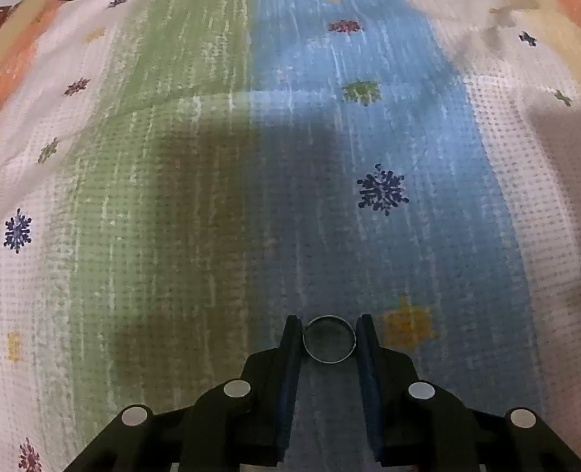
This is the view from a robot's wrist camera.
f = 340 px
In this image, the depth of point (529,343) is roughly 110 mm.
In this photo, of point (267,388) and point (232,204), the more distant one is point (232,204).
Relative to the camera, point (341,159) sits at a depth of 146 mm.
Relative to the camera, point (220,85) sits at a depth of 166 mm.
